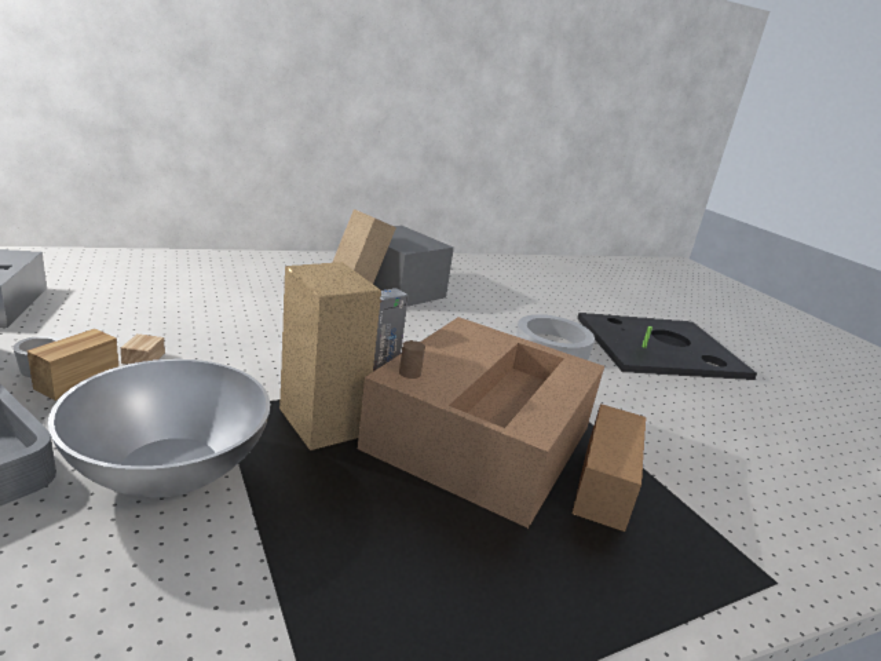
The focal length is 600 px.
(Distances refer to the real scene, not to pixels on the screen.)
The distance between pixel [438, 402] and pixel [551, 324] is 14.7 inches.
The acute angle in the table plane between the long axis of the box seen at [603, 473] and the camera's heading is 16 deg.
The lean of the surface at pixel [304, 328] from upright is 0 deg.
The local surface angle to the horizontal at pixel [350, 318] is 90 deg.
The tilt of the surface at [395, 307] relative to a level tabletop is 90 deg.
